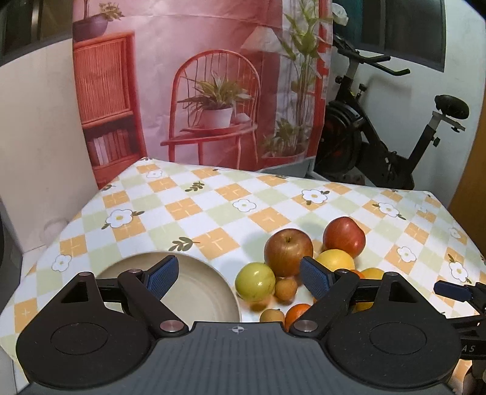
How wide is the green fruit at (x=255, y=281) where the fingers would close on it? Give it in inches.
Approximately 1.9 inches
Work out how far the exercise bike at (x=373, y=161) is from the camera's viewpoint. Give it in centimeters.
Approximately 115.3 centimeters
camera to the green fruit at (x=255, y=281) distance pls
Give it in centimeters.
Approximately 24.5 centimeters
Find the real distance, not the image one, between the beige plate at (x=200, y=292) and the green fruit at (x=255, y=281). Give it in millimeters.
Approximately 72 millimeters
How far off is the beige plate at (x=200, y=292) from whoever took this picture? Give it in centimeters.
Approximately 26.5 centimeters
